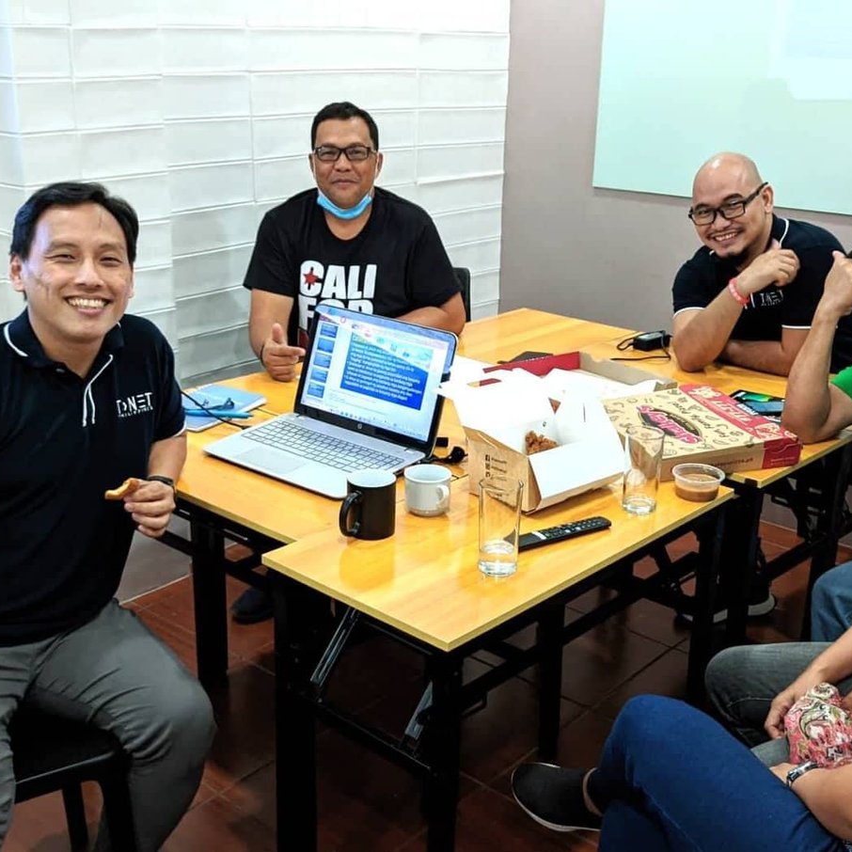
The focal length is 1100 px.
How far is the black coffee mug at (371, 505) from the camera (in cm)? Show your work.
Opposite edges: (369, 469), (369, 541)
Actual span ≈ 12.8 cm
Apparent span = 541 - 469 = 72 px
Depth = focal length * actual span / apparent span = 1100 * 12.8 / 72 = 195.6 cm
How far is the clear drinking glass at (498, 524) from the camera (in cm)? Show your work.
Opposite edges: (498, 490), (498, 578)
Actual span ≈ 15.6 cm
Apparent span = 578 - 490 = 88 px
Depth = focal length * actual span / apparent span = 1100 * 15.6 / 88 = 195.0 cm
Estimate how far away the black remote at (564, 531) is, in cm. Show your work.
Opposite edges: (517, 544), (610, 521)
Actual span ≈ 17.7 cm
Apparent span = sqrt((610 - 517)^2 + (544 - 521)^2) = 96 px
Depth = focal length * actual span / apparent span = 1100 * 17.7 / 96 = 202.8 cm
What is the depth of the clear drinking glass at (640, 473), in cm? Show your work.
Opposite edges: (646, 427), (639, 516)
Actual span ≈ 18.0 cm
Apparent span = sqrt((646 - 639)^2 + (516 - 427)^2) = 89 px
Depth = focal length * actual span / apparent span = 1100 * 18.0 / 89 = 222.5 cm
